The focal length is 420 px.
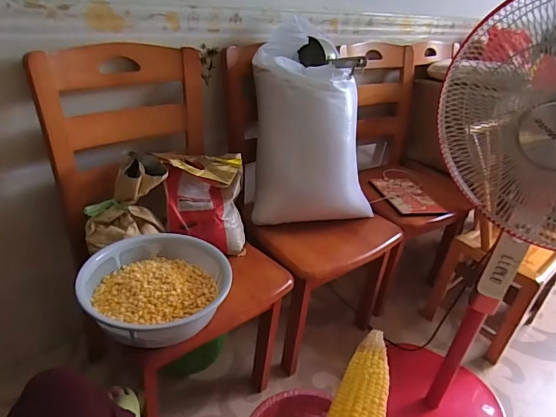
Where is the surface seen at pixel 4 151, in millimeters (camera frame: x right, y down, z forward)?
(-669, -139, 1017)

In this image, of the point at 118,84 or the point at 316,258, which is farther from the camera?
the point at 316,258

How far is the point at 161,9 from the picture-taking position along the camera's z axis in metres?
0.989

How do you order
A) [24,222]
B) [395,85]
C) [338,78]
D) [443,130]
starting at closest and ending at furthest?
[443,130]
[338,78]
[24,222]
[395,85]

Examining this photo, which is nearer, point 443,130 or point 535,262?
point 443,130

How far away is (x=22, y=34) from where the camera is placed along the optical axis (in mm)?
836

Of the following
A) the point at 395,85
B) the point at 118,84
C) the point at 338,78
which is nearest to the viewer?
the point at 118,84

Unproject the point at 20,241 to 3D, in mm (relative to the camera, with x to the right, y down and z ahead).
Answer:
(-783, 101, 1266)

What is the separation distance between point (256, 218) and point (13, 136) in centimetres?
63.9

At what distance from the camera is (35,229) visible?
1.273 metres

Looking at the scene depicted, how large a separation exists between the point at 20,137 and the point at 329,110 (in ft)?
2.537

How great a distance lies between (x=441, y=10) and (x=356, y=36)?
18.14 inches

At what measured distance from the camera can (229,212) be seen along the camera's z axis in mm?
1057

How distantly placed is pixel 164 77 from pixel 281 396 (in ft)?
2.643

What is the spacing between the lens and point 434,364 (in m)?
1.228

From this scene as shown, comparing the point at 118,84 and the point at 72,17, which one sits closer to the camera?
the point at 72,17

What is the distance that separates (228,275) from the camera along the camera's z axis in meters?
0.853

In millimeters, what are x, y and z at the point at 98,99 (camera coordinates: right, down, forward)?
(-412, -250, 955)

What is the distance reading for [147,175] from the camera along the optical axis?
0.888m

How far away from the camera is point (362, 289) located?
1470 millimetres

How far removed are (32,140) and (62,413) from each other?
2.487 ft

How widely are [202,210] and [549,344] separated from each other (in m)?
1.361

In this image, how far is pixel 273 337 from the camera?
43.24 inches
